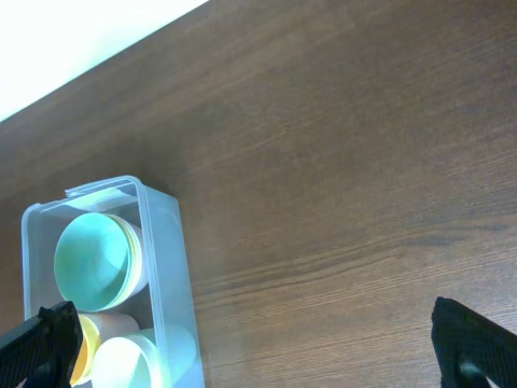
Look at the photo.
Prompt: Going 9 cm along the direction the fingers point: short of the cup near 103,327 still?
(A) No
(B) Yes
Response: B

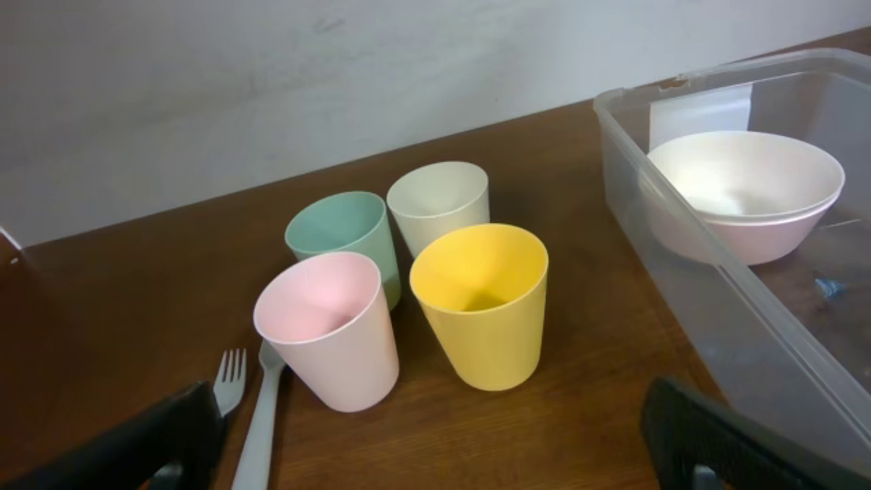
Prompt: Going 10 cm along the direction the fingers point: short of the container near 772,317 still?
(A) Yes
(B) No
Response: B

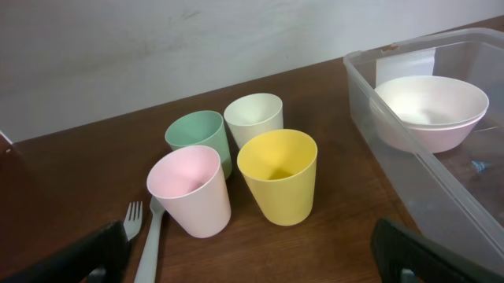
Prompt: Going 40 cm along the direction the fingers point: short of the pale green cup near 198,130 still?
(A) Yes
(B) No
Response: B

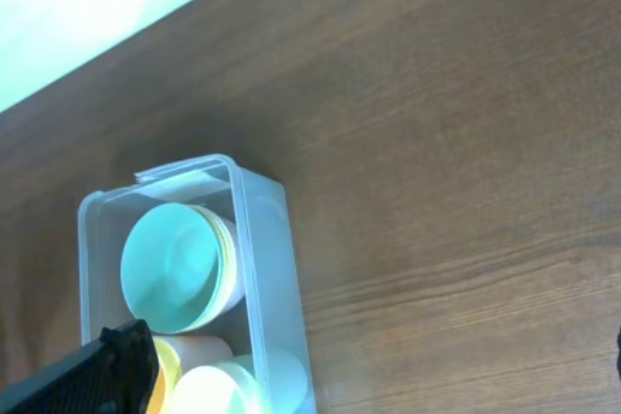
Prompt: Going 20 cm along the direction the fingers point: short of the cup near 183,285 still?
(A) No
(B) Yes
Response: B

